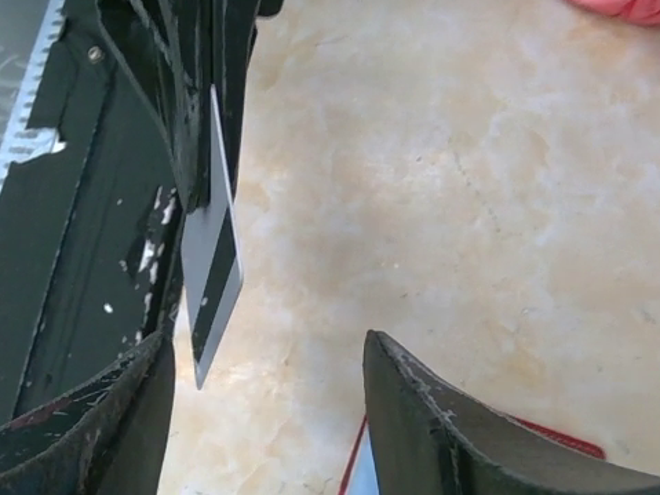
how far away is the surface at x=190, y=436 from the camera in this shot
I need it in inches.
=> 11.6 in
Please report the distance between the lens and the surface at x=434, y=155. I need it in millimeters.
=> 327 mm
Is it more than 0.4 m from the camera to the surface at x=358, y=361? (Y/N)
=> N
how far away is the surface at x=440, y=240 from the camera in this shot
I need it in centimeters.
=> 31.1 cm
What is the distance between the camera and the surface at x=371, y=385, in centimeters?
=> 13.6 cm
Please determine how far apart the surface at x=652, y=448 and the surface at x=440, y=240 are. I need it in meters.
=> 0.132 m
